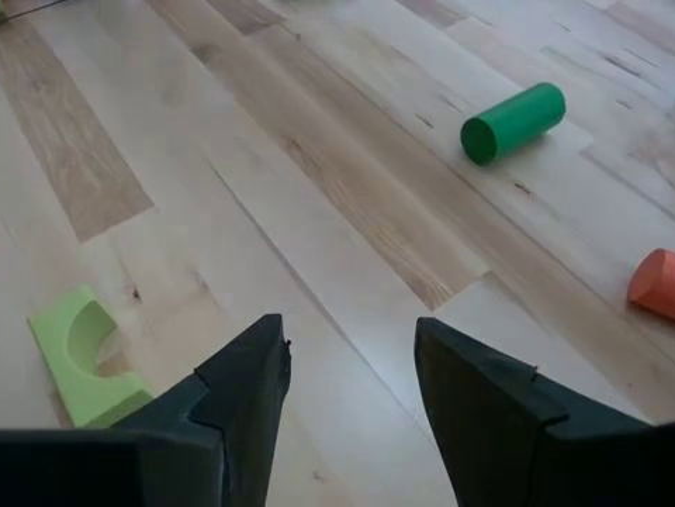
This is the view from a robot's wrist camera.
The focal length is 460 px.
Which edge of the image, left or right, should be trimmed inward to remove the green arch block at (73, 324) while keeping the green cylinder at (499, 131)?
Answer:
left
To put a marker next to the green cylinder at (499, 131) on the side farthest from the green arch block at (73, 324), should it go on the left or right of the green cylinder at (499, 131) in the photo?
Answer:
right
